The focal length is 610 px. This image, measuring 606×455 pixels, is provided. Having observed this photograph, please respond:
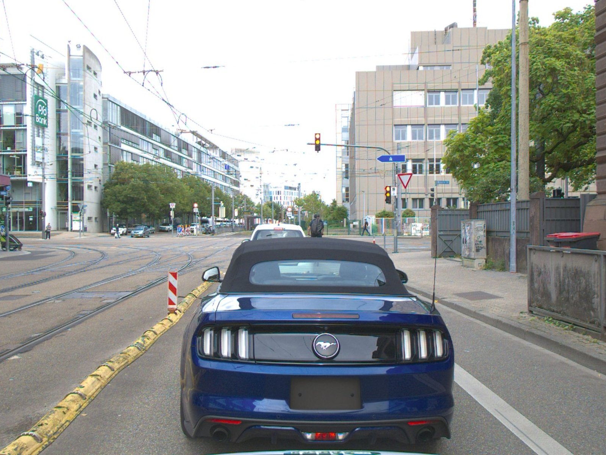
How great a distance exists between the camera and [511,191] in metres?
18.7

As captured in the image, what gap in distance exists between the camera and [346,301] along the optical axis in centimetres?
398

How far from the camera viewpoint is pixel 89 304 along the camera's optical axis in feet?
38.0

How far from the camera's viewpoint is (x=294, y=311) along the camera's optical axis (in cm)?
376

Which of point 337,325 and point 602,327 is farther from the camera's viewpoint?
point 602,327

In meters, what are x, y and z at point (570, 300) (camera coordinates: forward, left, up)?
(8.45, -3.69, -0.96)

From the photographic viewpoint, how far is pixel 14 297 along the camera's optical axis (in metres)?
12.9

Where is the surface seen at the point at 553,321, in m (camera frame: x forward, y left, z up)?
(8.85, -3.61, -1.29)

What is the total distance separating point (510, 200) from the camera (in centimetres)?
1922

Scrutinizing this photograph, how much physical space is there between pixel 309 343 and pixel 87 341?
5395 millimetres

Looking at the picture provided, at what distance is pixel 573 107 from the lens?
80.4 feet

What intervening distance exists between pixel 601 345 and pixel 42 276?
51.3ft

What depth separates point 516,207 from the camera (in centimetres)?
1614

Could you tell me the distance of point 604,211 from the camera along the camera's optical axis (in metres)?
12.2

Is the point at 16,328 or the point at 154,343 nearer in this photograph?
the point at 154,343

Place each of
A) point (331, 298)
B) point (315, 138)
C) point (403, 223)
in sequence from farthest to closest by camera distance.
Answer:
1. point (403, 223)
2. point (315, 138)
3. point (331, 298)

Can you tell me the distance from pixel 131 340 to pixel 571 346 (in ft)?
18.1

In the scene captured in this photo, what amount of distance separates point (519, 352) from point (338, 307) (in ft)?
15.1

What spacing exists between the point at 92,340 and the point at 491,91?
31.8m

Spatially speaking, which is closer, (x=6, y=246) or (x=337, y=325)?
(x=337, y=325)

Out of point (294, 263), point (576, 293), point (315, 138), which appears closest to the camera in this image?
point (294, 263)

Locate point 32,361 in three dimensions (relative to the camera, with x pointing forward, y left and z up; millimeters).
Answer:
(6718, 2978, -1402)

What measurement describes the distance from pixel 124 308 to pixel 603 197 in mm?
9623
